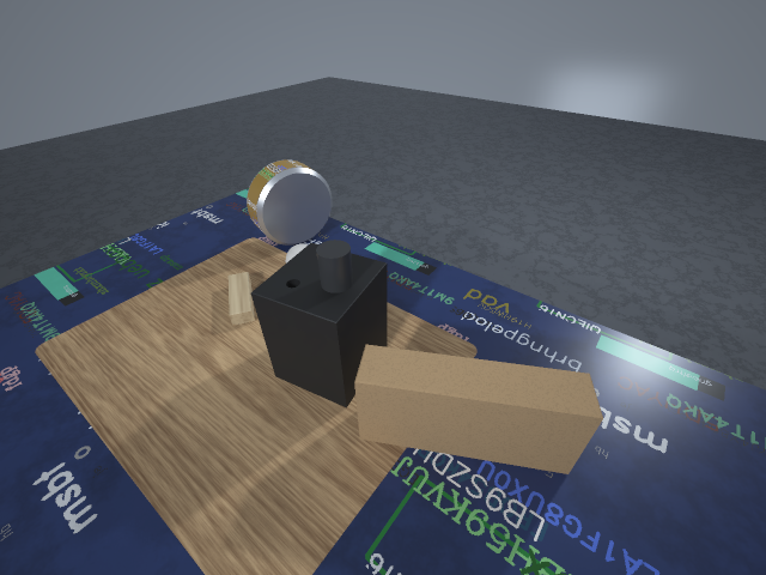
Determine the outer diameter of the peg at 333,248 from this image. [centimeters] 2.0
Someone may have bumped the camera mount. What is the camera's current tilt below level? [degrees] 39
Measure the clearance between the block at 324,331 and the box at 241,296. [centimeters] 5.3
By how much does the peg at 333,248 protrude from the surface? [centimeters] 2.5
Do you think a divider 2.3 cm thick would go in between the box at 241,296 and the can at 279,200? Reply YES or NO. YES
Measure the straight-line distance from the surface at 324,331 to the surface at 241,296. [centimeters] 14.6
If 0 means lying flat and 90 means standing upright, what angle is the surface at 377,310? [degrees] 90
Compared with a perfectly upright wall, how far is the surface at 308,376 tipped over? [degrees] 0
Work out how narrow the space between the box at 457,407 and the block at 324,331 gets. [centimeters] 1.2
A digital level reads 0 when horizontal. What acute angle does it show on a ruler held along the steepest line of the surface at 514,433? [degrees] 90
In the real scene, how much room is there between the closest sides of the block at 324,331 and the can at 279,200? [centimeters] 12.1
